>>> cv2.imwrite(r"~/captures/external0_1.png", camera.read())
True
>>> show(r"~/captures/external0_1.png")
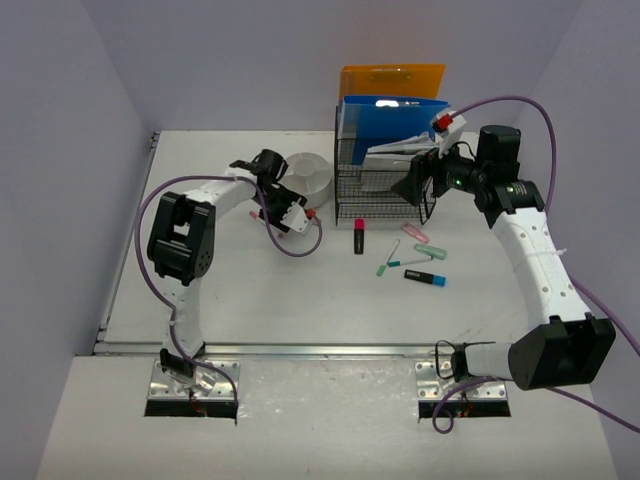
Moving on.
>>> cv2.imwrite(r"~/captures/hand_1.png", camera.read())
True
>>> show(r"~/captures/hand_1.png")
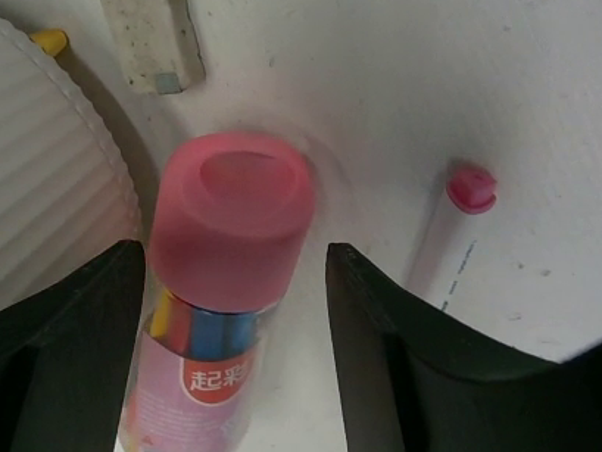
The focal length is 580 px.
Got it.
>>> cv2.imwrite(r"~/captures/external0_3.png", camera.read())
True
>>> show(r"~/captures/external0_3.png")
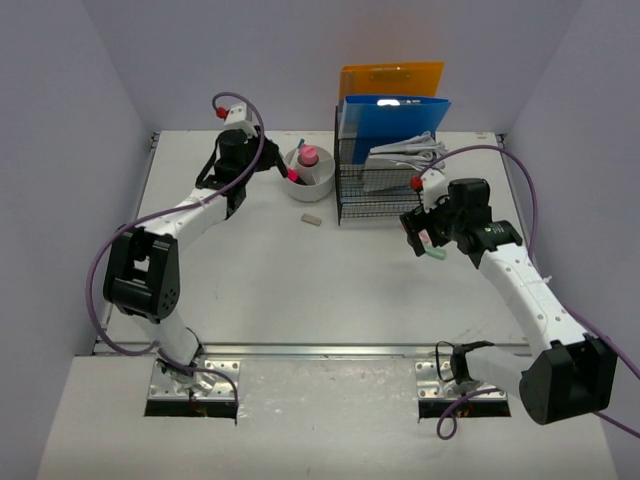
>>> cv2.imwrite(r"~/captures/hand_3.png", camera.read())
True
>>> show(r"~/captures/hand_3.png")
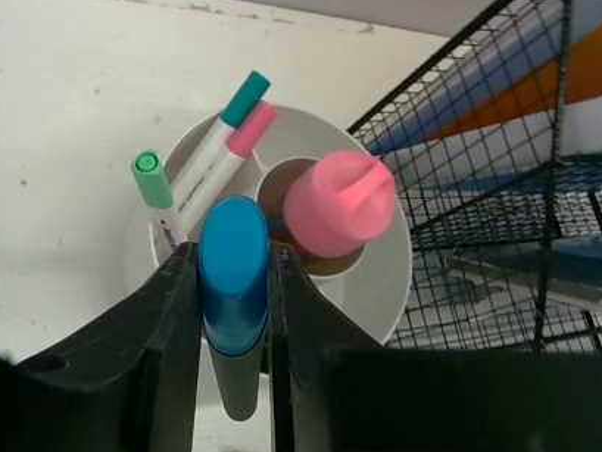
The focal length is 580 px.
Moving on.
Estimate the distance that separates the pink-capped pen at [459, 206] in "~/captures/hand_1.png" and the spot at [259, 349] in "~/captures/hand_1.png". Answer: About 7.7 cm
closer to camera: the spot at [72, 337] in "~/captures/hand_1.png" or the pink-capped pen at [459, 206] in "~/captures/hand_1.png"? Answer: The spot at [72, 337] in "~/captures/hand_1.png"
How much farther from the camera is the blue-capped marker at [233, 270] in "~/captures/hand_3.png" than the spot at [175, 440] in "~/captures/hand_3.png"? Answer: About 3.9 cm
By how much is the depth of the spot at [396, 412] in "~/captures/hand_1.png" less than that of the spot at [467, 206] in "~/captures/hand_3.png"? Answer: 21.2 cm
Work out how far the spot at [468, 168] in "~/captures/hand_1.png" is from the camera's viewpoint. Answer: About 15.4 cm
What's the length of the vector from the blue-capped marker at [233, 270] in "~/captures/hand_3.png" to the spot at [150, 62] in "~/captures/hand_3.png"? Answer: About 31.0 cm
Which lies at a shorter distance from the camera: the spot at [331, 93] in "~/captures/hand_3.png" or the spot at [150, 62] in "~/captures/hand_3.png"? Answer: The spot at [150, 62] in "~/captures/hand_3.png"
